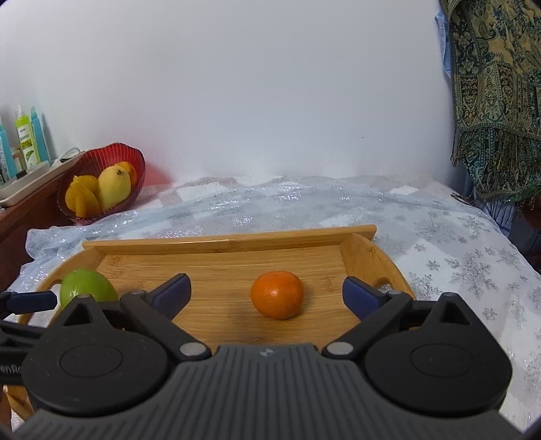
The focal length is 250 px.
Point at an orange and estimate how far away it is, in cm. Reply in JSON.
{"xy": [277, 293], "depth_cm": 18.2}
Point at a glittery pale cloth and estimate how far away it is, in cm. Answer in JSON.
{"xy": [444, 245], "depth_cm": 26.3}
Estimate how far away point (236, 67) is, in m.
0.459
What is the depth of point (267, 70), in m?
0.460
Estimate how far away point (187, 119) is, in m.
0.525
